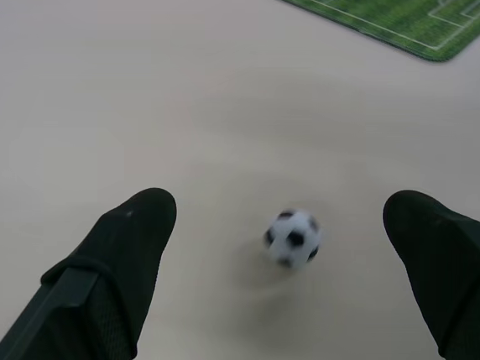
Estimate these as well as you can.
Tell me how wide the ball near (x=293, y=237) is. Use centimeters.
Around 2.0 cm

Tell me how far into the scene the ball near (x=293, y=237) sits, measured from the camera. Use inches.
Around 4.7 in

